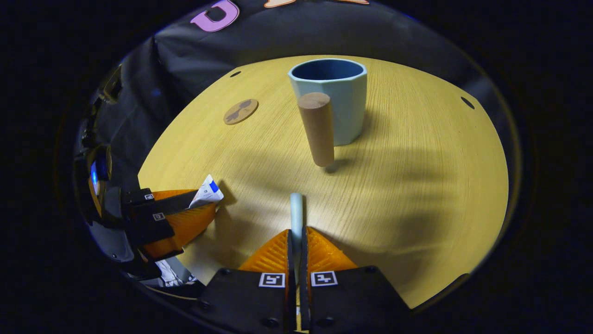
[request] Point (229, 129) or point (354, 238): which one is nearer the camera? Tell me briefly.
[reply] Closer: point (354, 238)
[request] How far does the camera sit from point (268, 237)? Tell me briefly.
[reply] About 14.4 centimeters from the camera.
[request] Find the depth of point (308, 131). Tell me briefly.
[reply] 10.3 centimeters from the camera.
